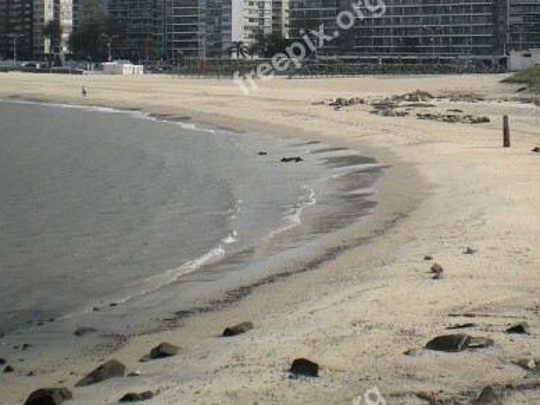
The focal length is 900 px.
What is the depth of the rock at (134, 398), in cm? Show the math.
Opposite edges: (120, 398), (154, 395)
Physical size ≈ 27.7 cm
Size in the image = √((154 − 120)² + (398 − 395)²) = 34 px
Distance = focal length × physical size ÷ size in the image = 900 × 27.7 ÷ 34 = 733.2 cm
